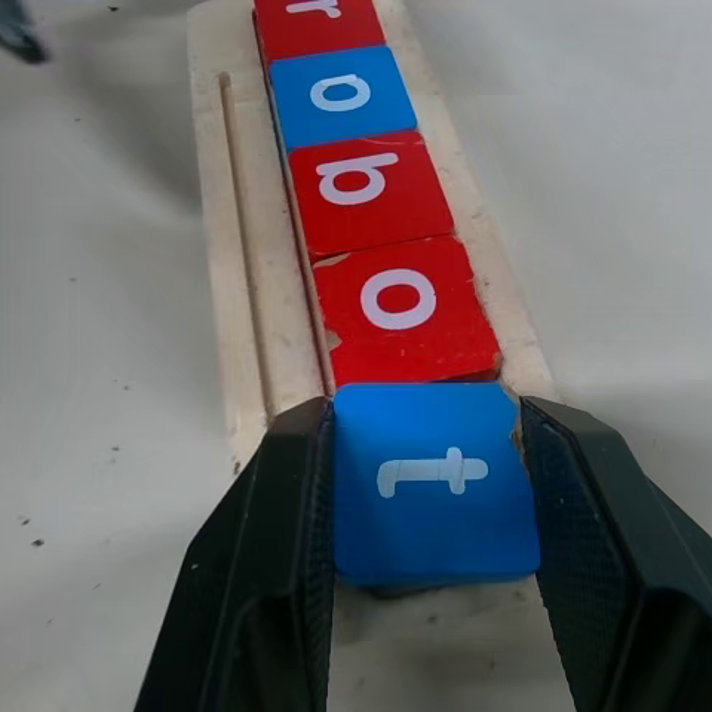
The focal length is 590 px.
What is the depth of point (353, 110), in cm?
12.6
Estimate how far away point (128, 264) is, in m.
0.125
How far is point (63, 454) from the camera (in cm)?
10.6
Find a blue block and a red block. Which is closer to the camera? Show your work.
Blue block: pixel (433, 500), depth ≈ 8.3 cm
Red block: pixel (368, 192), depth ≈ 11.5 cm
Compare the depths: 8.3 < 11.5
Closer: blue block
